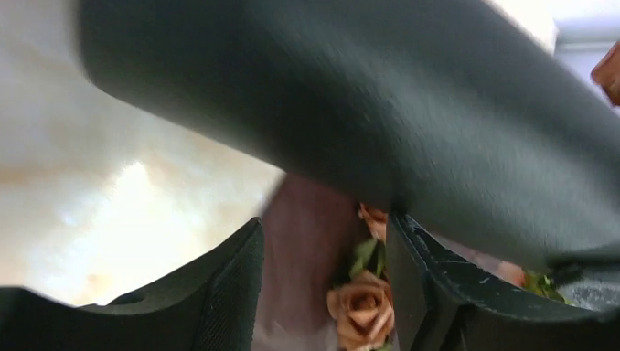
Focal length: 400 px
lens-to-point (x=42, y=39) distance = 15.0 centimetres
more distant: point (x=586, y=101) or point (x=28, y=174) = point (x=28, y=174)
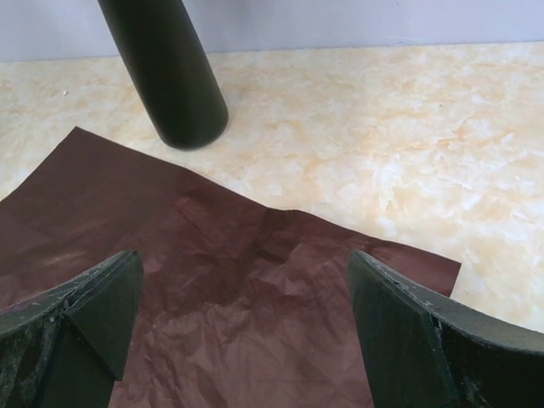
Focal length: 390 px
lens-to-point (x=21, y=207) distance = 49.9 centimetres
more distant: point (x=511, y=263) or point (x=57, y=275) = point (x=57, y=275)
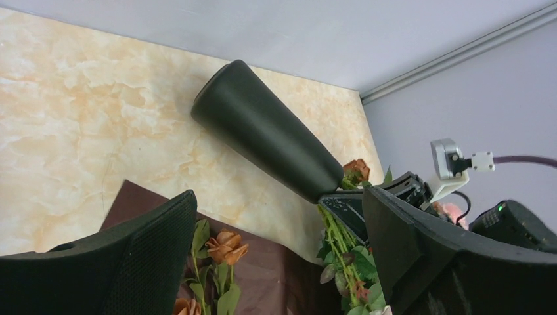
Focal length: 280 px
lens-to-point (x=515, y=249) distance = 7.0 centimetres
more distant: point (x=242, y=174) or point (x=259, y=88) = point (x=242, y=174)
